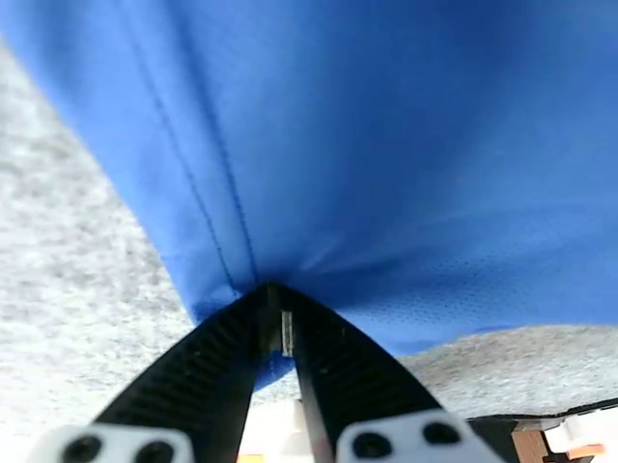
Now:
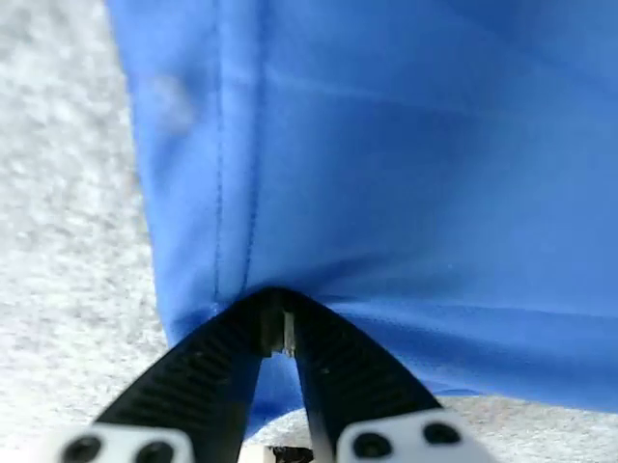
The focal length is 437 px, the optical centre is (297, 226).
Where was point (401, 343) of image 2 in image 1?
[439, 274]
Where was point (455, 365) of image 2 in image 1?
[503, 293]
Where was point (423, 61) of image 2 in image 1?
out of view
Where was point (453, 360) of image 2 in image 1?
[500, 287]
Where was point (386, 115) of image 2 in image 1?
out of view
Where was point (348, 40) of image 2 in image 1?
out of view
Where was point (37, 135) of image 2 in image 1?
out of view
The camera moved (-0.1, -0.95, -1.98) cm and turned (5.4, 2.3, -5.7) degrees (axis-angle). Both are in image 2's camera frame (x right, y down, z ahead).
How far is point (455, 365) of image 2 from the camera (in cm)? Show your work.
Same point in image 1: (503, 293)
Lens distortion: small
With the camera's turn undone = (503, 293) rotated by (-5.4, -2.3, 5.7) degrees = (476, 354)
Disparity in x = 476 - 455 = 21 px
Pixels from centre = 476 - 297 = 179 px
Depth = (focal length · move right - pixels from centre · move ahead) / disparity = (437 · (-0.1) - 179 · (-1.98)) / 21 = (-43.7 - (-354.42)) / 21 = 310.72 / 21 = 14.8 cm
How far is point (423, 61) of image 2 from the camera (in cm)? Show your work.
Same point in image 1: out of view, so can't triangulate
Depth by eye ≈ 7.5 cm
